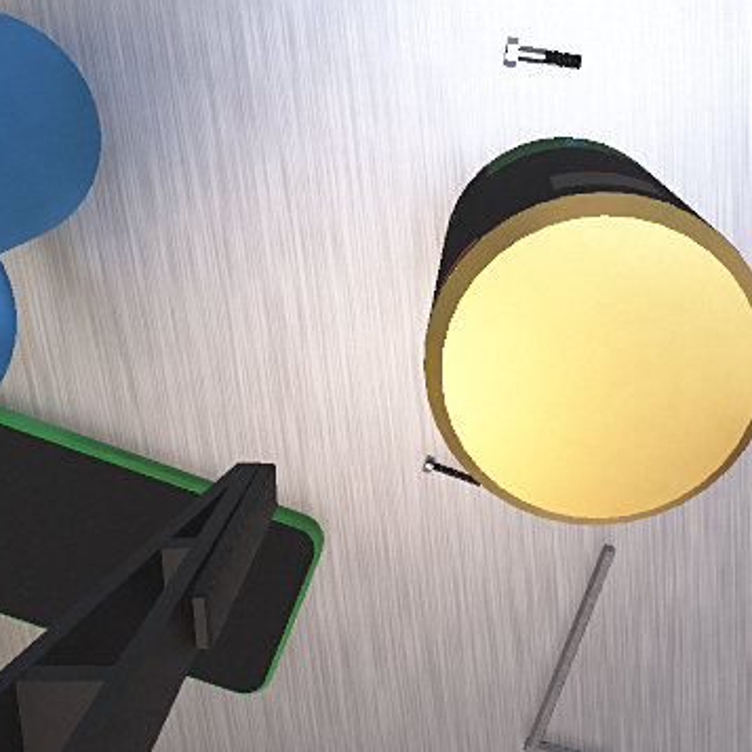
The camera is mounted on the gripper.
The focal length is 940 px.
1. What lateral and vertical jog brings the TCP onto the line toward the hex key located at 561,675?
16 mm right and 147 mm down, then it's aligned.
2. Suppose you drive the end effector forward by 70 mm. Would you still come up short of the bolt located at 538,55? (yes/no)
yes
3. Horizontally speaking, is the bolt located at 447,470 right of the tool tip? (yes/no)
no
4. Work out how far the gripper fingertips are from the can located at 592,338.
Close to 44 mm.
5. How much approach distance remains between the fingertips and the hex key located at 561,675?
149 mm.
